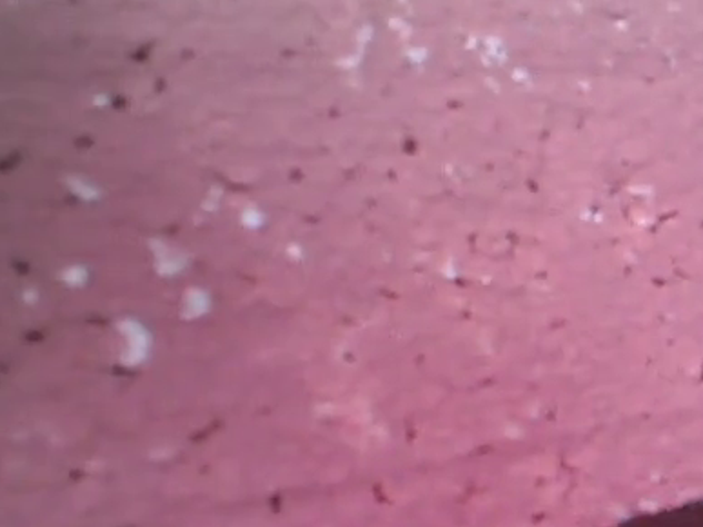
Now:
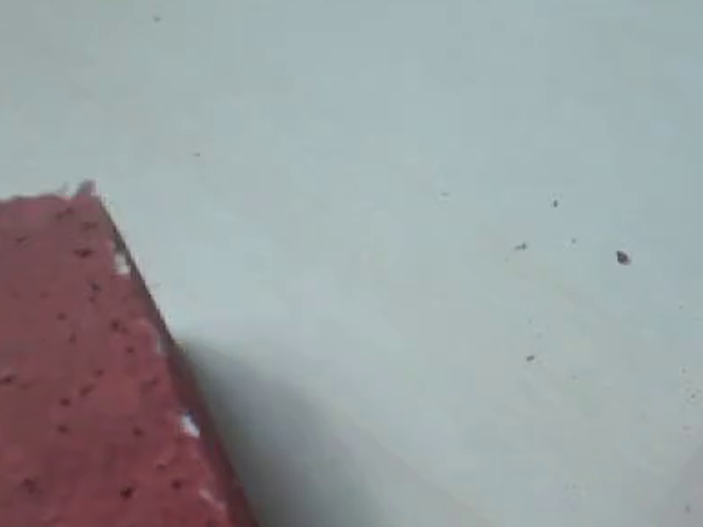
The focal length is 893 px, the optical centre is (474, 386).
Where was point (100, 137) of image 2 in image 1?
out of view
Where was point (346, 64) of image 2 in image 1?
out of view
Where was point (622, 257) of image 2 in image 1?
out of view
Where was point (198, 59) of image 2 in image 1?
out of view
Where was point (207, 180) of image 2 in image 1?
out of view
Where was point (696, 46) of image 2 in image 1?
out of view
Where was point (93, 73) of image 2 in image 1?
out of view
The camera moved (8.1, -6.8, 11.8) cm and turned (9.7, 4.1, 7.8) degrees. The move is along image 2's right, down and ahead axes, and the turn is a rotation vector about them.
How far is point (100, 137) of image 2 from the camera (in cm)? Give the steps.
In image 1: out of view, so can't triangulate
Estimated depth ≈ 21.0 cm
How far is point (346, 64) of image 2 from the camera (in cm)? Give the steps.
In image 1: out of view, so can't triangulate
Estimated depth ≈ 22.0 cm
